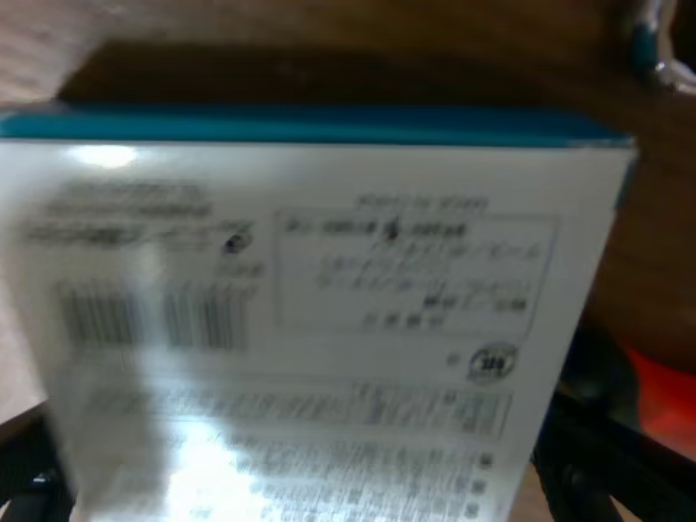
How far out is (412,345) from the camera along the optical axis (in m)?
0.068

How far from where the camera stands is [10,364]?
3.55 inches

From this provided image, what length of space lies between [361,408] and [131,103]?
5.7 centimetres

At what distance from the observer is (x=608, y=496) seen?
8.6 centimetres

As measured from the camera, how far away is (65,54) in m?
0.064

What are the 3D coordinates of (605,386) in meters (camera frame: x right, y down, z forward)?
(0.046, 0.023, 0.089)

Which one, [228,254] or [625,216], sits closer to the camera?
[228,254]

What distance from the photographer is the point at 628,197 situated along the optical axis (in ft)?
0.257

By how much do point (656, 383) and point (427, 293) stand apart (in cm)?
5.7

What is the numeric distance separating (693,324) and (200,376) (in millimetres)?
87

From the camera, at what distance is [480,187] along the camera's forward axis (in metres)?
0.057

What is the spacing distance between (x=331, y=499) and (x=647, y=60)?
0.271ft

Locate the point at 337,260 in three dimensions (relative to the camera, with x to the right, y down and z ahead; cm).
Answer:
(-0.2, 0.0, 6.0)

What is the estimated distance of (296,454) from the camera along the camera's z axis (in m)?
0.077

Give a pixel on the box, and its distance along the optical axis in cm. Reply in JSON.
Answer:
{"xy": [293, 319], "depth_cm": 6.4}

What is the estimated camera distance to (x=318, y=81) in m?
0.068

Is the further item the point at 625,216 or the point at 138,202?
the point at 625,216
